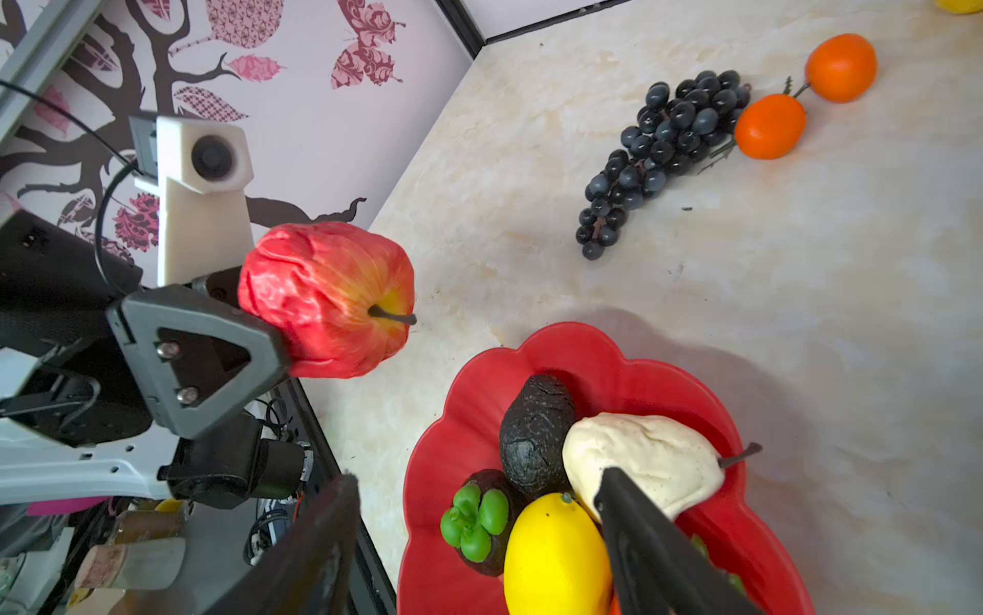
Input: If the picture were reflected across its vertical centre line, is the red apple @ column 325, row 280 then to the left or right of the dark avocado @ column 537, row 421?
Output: right
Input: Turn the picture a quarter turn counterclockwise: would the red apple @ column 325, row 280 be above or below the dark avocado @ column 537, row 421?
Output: below
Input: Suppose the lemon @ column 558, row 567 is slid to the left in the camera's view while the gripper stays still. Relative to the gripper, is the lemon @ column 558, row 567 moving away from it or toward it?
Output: toward it
